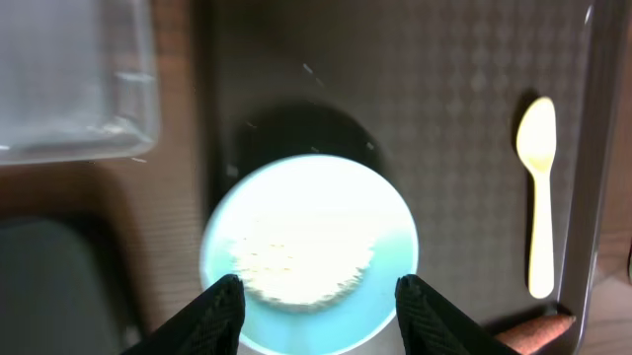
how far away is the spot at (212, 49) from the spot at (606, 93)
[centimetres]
Roughly 29.1 centimetres.
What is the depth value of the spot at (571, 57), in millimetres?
Close to 241 millimetres.
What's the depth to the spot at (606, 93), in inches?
9.6 inches from the camera.
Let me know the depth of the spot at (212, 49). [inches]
Estimated at 7.8 inches.
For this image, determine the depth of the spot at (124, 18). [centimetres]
It's 18.5 centimetres away.
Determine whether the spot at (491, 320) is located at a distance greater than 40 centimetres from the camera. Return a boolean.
false
